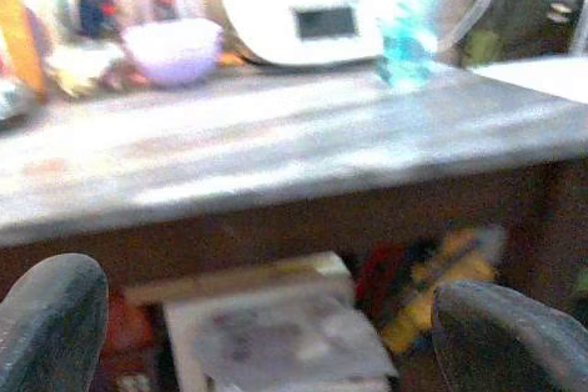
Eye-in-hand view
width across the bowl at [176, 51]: 13.0 centimeters
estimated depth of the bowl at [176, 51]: 69.7 centimeters
